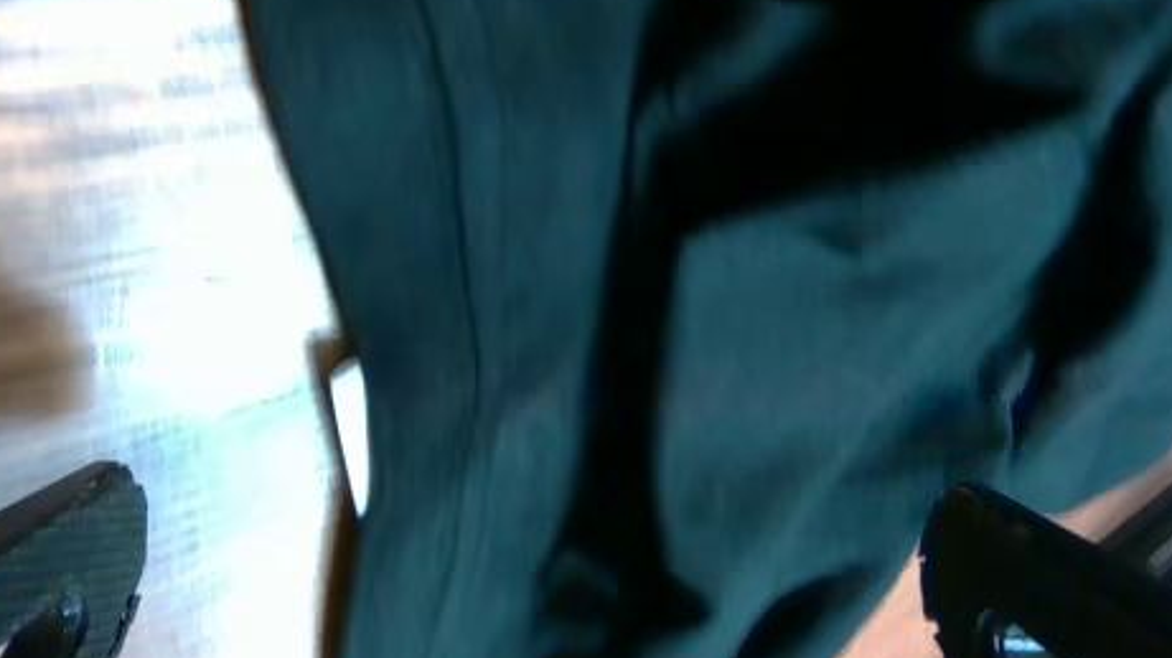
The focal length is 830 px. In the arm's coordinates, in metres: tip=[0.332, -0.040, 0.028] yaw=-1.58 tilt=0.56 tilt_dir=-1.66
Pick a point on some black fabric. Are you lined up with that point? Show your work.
Black fabric: pixel (883, 288)
Where the gripper would land: (402, 342)
Error right in the image ≈ 0.094 m
Error up in the image ≈ -0.014 m, after correcting for the viewing angle (in raw pixels, the point is above the landing spot)
Image right, in the arm's axes = (cos(yaw), sin(yaw)) = (cos(-1.58), sin(-1.58)) = (-0.009, -1.000)
Image up, in the arm's axes = (-sin(yaw), cos(yaw)) = (1.000, -0.009)
Move = error right * image right + error up * image up = 0.094 * (-0.009, -1.000) + (-0.014) * (1.000, -0.009) = (-0.015, -0.094) m
New position = tip + move = (0.332, -0.040) + (-0.015, -0.094) = (0.317, -0.134) m
Length of the move = sqrt((-0.015)^2 + (-0.094)^2) = 0.095 m
Lined up (within 0.02 m)? 0.095 >= 0.02, so no
